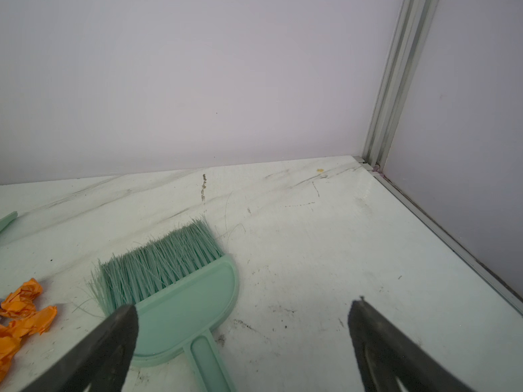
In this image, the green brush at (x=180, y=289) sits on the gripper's left.
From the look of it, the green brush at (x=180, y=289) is 21.4 centimeters from the camera.
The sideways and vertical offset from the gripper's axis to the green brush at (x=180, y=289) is 5.5 centimeters to the left and 9.2 centimeters down.
